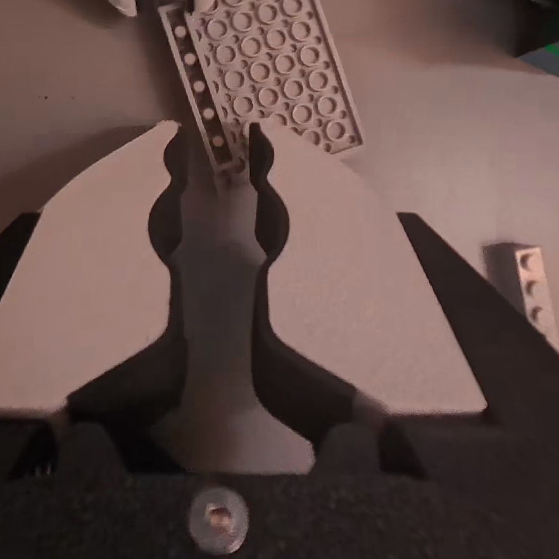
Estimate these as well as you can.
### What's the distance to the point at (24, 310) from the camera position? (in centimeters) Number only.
7.5

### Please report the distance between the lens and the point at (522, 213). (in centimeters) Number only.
17.3

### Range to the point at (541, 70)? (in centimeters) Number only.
16.5

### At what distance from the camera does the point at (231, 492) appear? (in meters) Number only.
0.058

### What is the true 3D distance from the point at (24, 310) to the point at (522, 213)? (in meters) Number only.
0.154

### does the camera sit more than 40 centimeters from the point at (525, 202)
nope

